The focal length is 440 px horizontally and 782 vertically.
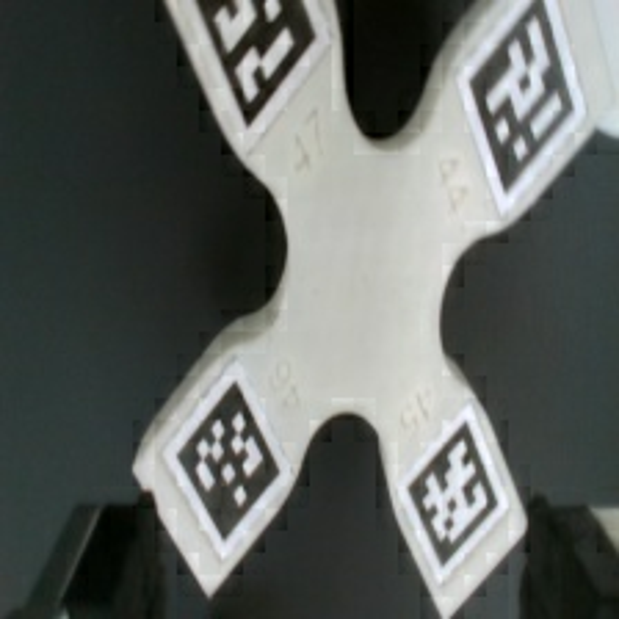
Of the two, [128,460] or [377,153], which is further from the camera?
[128,460]

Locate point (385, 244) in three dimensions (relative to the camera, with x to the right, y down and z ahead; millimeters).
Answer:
(18, -9, 112)

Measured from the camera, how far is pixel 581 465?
0.580ft

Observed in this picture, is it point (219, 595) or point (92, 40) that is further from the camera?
point (219, 595)

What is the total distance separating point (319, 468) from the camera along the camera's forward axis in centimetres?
16.6

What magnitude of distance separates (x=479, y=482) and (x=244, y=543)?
0.225 ft

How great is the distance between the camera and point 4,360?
14.8cm

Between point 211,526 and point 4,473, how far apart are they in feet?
0.290

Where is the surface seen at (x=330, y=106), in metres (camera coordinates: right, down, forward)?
(0.004, -0.027, 0.105)

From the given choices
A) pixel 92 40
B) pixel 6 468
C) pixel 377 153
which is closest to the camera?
pixel 377 153

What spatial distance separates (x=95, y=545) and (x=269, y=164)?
59 millimetres

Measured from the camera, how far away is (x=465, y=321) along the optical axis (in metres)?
0.161

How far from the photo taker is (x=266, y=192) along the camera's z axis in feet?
0.476

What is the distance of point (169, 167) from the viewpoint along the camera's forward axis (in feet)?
0.463

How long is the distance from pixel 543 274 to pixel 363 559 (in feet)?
0.300

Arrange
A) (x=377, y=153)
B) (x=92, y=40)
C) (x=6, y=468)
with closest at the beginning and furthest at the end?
(x=377, y=153)
(x=92, y=40)
(x=6, y=468)

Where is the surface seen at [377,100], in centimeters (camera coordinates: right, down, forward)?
(2.1, -3.7, 14.3)

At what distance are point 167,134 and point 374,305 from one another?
7.4cm

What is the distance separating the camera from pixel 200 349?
0.153 m

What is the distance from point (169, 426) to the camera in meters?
0.116

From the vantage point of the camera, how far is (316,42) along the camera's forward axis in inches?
4.00

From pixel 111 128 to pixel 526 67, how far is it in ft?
0.391

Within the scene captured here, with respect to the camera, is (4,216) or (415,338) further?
(4,216)
